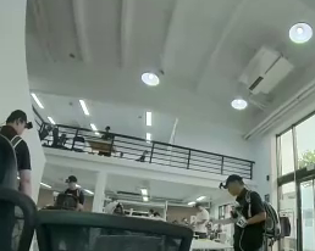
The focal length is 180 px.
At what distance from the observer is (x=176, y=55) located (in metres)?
4.856

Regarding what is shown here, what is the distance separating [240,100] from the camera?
4775 mm

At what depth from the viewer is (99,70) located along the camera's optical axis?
213.69 inches

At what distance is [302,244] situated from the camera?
106.49 inches

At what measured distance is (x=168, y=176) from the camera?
196.17 inches

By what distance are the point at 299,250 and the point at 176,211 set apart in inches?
139.69

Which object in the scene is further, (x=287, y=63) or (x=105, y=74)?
(x=105, y=74)

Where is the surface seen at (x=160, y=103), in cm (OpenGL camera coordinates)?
(7.5, 61.8, -552.0)

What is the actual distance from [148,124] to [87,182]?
2189 mm

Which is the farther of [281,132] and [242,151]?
[242,151]

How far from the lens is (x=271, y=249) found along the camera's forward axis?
3380 mm

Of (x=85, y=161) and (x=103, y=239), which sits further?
(x=85, y=161)

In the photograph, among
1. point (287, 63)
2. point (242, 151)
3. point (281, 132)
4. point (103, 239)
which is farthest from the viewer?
point (242, 151)

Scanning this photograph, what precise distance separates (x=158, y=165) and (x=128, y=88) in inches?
86.02

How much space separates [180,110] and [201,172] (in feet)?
6.191

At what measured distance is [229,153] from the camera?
215.68 inches

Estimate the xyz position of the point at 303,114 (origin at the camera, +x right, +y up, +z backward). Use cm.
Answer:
(380.6, 54.6, -407.5)

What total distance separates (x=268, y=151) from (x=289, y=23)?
3586mm

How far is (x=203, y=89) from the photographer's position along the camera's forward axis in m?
5.438

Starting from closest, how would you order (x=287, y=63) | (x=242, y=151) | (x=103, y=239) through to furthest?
(x=103, y=239) < (x=287, y=63) < (x=242, y=151)

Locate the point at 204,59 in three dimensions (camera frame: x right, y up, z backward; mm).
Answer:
(1042, 1684, -4685)

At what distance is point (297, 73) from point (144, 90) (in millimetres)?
4019

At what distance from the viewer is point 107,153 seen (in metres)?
5.273
